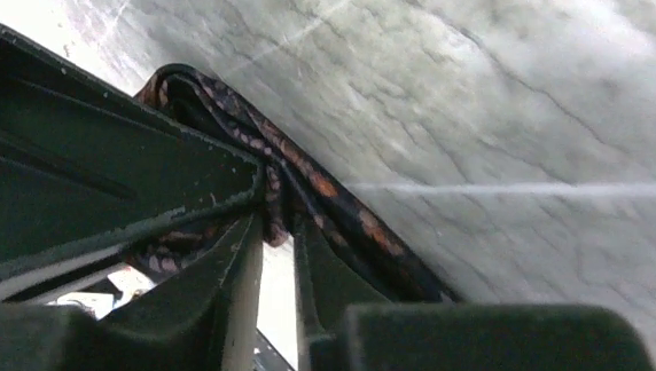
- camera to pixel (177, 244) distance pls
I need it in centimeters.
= 13.1
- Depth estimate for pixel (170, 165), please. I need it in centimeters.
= 13.0
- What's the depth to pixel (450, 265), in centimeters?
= 11.8
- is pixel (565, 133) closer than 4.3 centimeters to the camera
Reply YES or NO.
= NO.
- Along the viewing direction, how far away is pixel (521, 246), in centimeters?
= 9.7
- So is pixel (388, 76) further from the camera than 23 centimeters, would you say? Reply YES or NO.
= NO.
